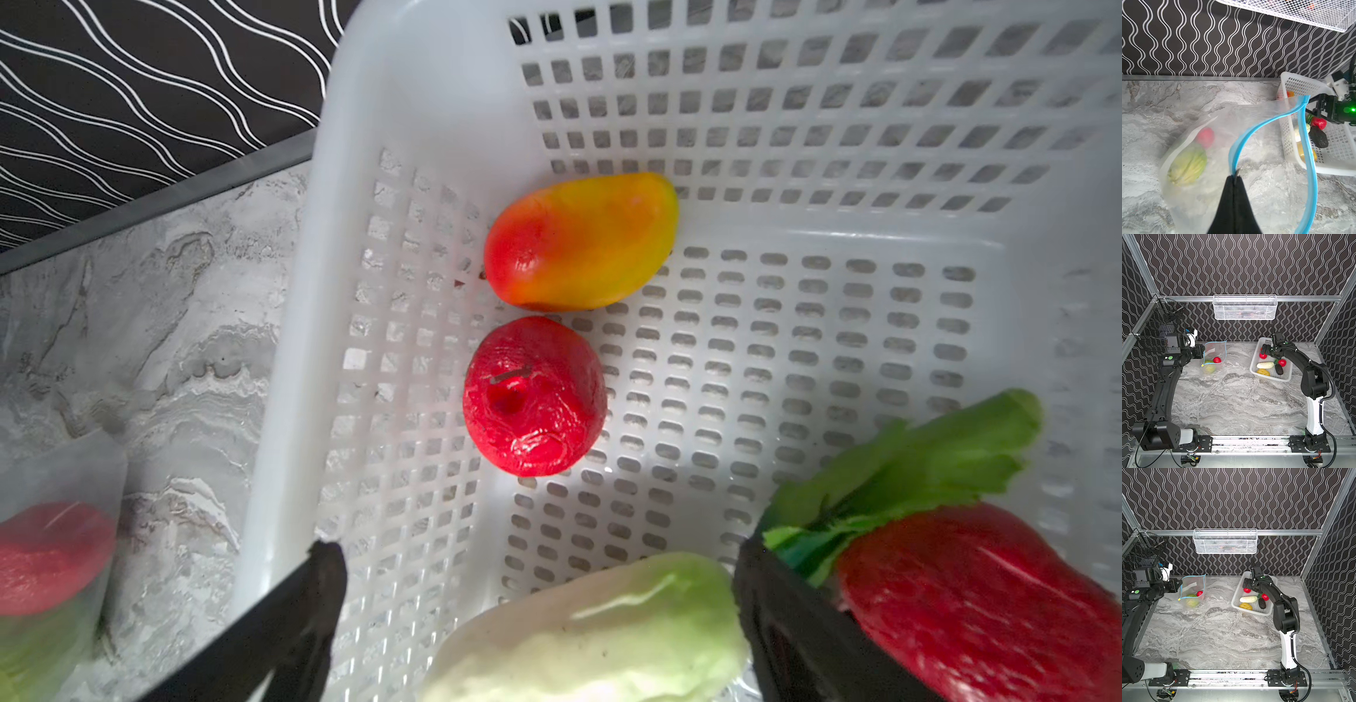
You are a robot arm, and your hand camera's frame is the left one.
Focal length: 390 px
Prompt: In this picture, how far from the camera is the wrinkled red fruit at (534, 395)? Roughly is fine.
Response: 14 cm

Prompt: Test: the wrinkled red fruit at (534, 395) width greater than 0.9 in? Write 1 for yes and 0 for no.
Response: 1

